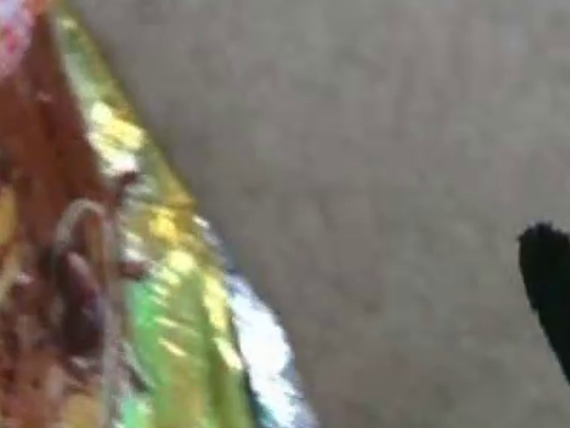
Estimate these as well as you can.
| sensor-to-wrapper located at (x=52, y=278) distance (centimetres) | 15.9 |
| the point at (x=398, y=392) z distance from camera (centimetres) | 16.9 |
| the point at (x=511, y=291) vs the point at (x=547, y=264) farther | point at (x=511, y=291) |
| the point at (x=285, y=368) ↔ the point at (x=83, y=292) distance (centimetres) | 4.8 |
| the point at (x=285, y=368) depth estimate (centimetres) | 15.9 |
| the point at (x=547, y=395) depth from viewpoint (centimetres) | 17.1 |
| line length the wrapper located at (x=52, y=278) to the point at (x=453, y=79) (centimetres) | 10.8 |
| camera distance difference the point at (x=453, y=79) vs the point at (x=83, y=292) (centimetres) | 3.0 |
